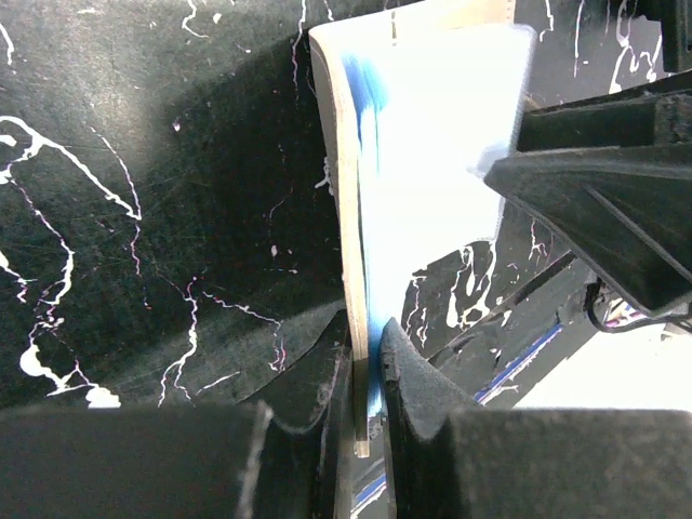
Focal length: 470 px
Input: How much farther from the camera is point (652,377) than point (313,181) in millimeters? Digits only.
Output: 568
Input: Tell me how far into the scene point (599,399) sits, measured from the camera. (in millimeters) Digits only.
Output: 608
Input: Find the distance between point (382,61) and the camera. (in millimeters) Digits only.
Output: 135
